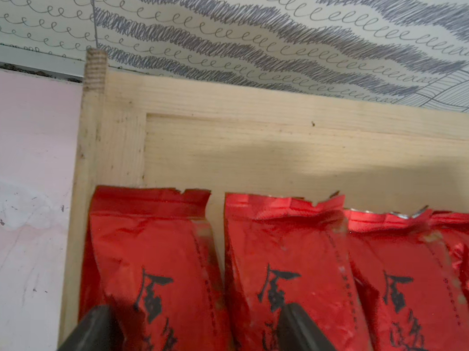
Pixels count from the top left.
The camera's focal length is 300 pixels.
Quick one: lateral offset from the jaws to the red tea bag near (285, 252) (millimetres)? Number only. Positive means right.
33
How far should the end effector advance along its axis to be level with the red tea bag near (285, 252) (millimetres)? Number only.
19
Up-down offset from the TCP line to the red tea bag near (285, 252), per the wrist camera (millimetres)? Number only. Count up as positive.
9
